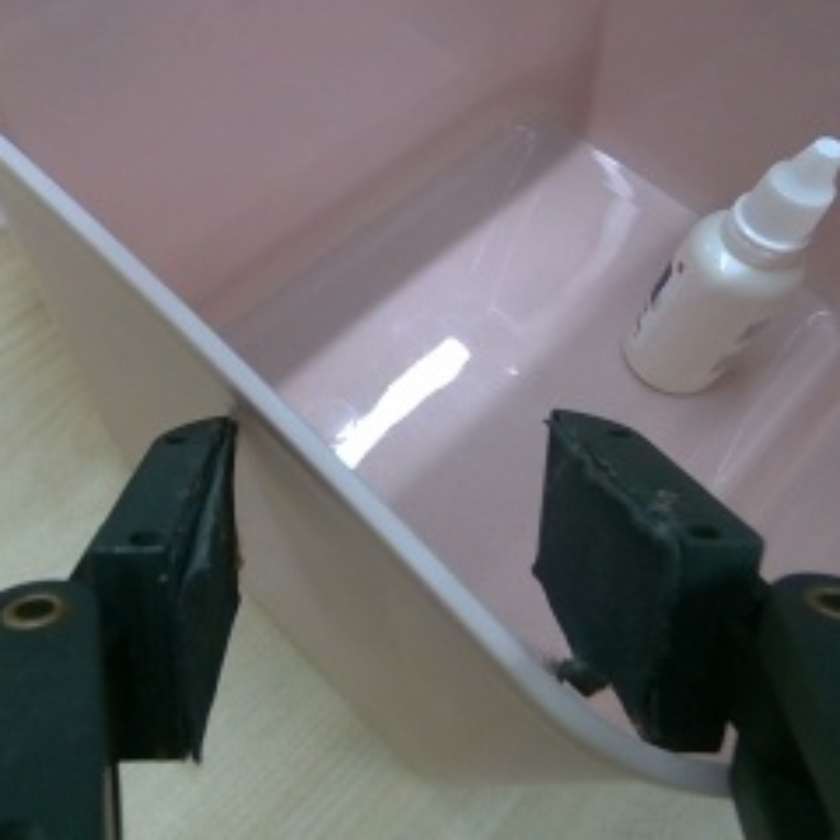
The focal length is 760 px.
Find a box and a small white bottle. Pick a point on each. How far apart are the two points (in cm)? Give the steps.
Box: at (169, 330), depth ≈ 9.2 cm
Small white bottle: at (726, 271), depth ≈ 19.2 cm
Offset across the image ≈ 12.3 cm
Depth offset = 19.2 - 9.2 = 10.0 cm
Straight-line distance = sqrt(offset across the image^2 + depth offset^2) = sqrt(12.3^2 + 10.0^2) = 15.9 cm
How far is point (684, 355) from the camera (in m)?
0.22
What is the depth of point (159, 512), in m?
0.07
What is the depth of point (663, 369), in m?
0.23
